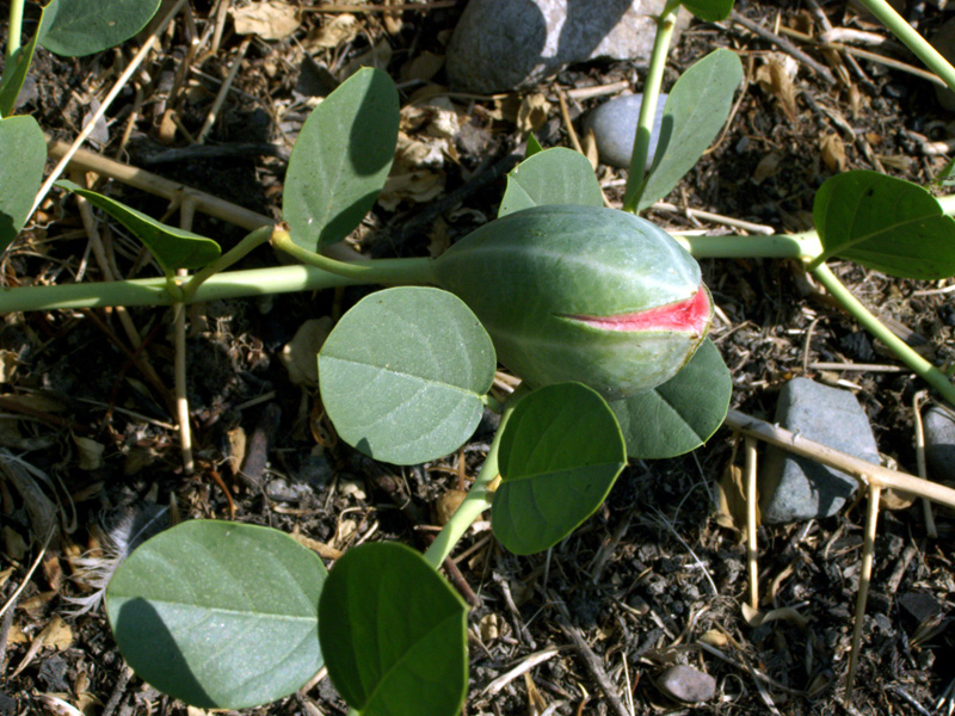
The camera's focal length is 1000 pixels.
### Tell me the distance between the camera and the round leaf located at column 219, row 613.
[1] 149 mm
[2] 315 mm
1

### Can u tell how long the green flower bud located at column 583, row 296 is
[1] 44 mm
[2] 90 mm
1

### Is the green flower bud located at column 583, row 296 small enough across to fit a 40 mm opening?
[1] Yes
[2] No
1

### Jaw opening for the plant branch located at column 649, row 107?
3 mm

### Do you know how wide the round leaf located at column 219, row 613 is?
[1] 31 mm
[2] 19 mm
1

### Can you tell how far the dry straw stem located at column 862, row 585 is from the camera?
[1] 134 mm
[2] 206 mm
2

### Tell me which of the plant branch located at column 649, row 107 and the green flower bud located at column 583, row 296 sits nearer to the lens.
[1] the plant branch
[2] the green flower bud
2

